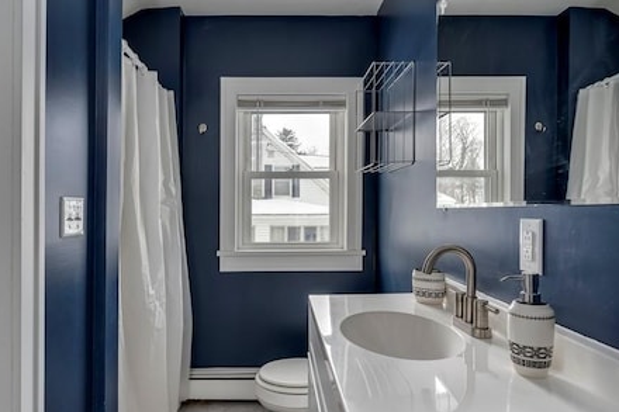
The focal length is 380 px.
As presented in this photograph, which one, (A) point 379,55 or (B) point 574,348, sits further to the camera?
(A) point 379,55

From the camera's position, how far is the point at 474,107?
1.25m

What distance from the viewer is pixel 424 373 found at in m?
0.82

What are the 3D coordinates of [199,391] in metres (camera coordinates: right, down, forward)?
(-0.68, 1.12, 2.23)

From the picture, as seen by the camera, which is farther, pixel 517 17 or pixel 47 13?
pixel 517 17

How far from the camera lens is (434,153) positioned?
1.59 m

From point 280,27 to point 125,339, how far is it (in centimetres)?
196

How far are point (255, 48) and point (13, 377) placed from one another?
2.09 metres

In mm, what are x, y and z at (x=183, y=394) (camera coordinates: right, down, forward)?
(-749, 1108, 2165)

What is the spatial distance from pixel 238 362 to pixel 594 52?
218 cm

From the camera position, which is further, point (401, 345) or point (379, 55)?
point (379, 55)

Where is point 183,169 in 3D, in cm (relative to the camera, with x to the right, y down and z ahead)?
(-78, -22, 226)

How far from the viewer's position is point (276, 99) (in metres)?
2.35

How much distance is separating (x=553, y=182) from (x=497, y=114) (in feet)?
0.96

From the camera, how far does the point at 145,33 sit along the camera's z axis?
2.19 meters

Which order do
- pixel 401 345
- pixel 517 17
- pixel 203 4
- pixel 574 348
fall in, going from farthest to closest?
pixel 203 4 → pixel 401 345 → pixel 517 17 → pixel 574 348

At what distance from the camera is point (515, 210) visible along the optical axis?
113 cm

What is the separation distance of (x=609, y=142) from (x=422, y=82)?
1006 mm

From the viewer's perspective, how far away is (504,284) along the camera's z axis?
1.17 m

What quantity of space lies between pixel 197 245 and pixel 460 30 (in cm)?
173

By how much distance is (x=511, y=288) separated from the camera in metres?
1.14

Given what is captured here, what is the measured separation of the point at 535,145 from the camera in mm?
988

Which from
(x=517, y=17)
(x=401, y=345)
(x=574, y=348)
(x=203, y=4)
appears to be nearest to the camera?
(x=574, y=348)
